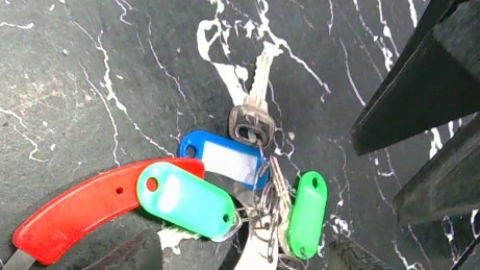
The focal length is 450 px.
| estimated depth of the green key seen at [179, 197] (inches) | 7.4 |
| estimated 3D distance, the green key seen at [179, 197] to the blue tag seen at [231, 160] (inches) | 1.5 |
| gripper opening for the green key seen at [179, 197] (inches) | 0.9 |
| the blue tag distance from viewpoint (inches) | 8.4 |
